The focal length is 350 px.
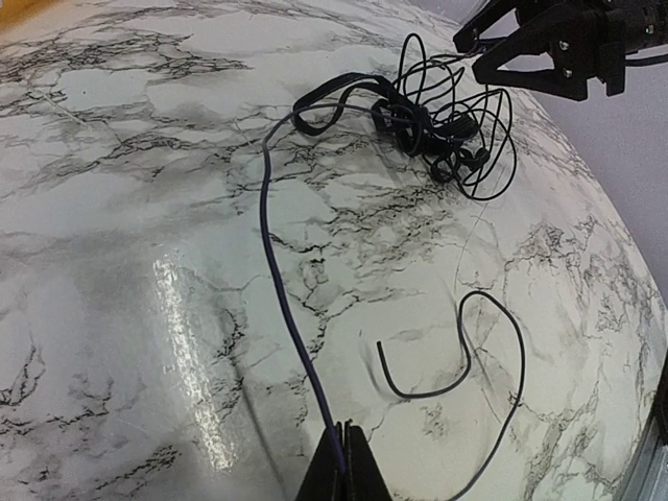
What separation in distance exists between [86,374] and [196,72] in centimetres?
18.1

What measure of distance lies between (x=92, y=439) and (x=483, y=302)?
19.9cm

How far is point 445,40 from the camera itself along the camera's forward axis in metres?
0.456

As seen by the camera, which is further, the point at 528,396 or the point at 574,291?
the point at 574,291

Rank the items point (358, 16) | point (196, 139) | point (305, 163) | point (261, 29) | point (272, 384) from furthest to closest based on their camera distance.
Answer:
point (358, 16)
point (261, 29)
point (305, 163)
point (196, 139)
point (272, 384)

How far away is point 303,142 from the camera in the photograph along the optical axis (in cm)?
19.3

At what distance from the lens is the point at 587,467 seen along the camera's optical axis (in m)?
0.166

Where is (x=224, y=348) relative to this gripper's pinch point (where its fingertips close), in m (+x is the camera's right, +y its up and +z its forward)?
(-0.043, 0.020, 0.028)

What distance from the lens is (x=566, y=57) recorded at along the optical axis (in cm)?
16.3

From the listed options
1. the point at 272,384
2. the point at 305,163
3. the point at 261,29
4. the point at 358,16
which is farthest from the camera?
the point at 358,16

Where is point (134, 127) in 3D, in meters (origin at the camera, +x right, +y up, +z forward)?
(-0.104, 0.065, 0.148)

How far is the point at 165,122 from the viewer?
158 mm

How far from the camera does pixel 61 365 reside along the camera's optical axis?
9.0 centimetres

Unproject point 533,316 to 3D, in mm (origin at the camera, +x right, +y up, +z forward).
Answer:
(129, -39, 208)

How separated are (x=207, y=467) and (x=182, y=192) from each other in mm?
112

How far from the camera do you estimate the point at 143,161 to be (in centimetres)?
14.2

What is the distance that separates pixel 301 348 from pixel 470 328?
0.096 m

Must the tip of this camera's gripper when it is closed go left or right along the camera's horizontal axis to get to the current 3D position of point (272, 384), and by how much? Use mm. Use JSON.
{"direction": "left", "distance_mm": 26}

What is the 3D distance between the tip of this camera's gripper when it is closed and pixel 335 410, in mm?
34

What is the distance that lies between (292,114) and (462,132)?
0.404 feet

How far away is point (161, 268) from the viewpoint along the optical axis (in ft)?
0.407

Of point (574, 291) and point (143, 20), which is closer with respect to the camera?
point (143, 20)

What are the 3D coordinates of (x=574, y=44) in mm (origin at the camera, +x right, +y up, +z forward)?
(140, 127, 152)

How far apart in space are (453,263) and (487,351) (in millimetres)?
54

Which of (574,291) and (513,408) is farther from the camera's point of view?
(574,291)

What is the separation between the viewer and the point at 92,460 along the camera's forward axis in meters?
0.081

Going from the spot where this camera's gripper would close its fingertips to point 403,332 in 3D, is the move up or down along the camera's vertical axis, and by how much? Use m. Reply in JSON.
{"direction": "up", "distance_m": 0.019}
